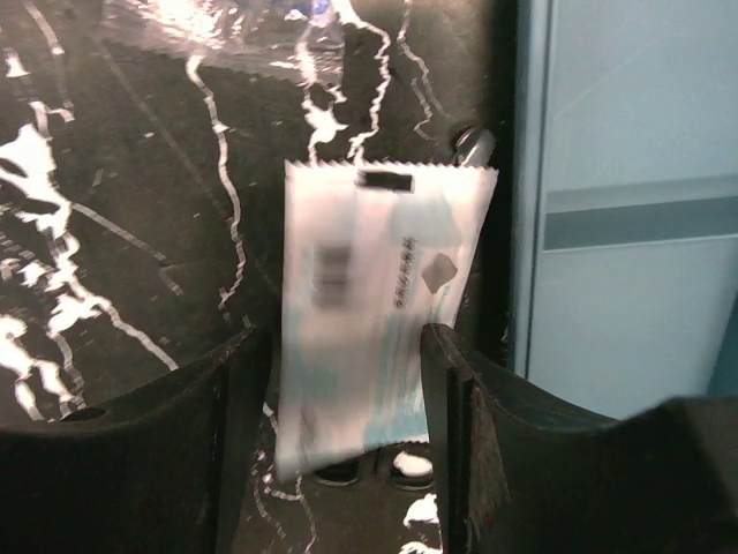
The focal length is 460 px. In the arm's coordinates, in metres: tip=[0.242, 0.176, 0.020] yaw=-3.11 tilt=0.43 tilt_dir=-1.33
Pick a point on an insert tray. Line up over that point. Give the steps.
Insert tray: pixel (623, 173)
Where the gripper would land: (345, 332)
Offset right in the picture ~ 0.078 m
Offset up in the picture ~ 0.055 m
Picture right, in the arm's axes = (cos(yaw), sin(yaw)) = (cos(-3.11), sin(-3.11)) = (-1.000, -0.032)
Picture up, in the arm's axes = (-sin(yaw), cos(yaw)) = (0.032, -1.000)
Move = offset right * picture right + offset up * picture up = 0.078 * (-1.000, -0.032) + 0.055 * (0.032, -1.000) = (-0.076, -0.057) m
Target = tip + move = (0.242, 0.176) + (-0.076, -0.057) = (0.166, 0.119) m
Distance to move = sqrt((-0.076)**2 + (-0.057)**2) = 0.095 m
Lined up to begin with (within 0.02 m)? 0.095 >= 0.02, so no
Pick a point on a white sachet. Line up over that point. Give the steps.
White sachet: pixel (381, 231)
Where the gripper would land: (345, 332)
Offset right in the picture ~ 0.010 m
Offset up in the picture ~ 0.037 m
Picture right, in the arm's axes = (cos(yaw), sin(yaw)) = (cos(-3.11), sin(-3.11)) = (-1.000, -0.032)
Picture up, in the arm's axes = (-sin(yaw), cos(yaw)) = (0.032, -1.000)
Move = offset right * picture right + offset up * picture up = 0.010 * (-1.000, -0.032) + 0.037 * (0.032, -1.000) = (-0.009, -0.037) m
Target = tip + move = (0.242, 0.176) + (-0.009, -0.037) = (0.233, 0.139) m
Distance to move = sqrt((-0.009)**2 + (-0.037)**2) = 0.038 m
Lined up to begin with (within 0.02 m)? 0.038 >= 0.02, so no
